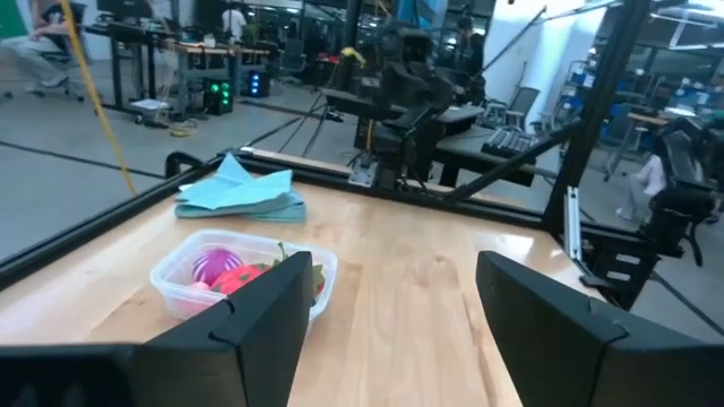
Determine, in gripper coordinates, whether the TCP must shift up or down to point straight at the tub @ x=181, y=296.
Move the gripper down.
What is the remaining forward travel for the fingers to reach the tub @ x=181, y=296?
Still 19.5 cm.
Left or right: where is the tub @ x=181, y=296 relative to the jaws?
Left!
